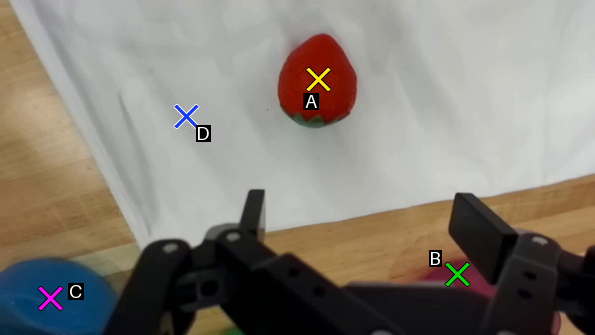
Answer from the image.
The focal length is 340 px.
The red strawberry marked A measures 0.045 metres across.
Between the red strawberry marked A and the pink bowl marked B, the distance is 0.223 metres.
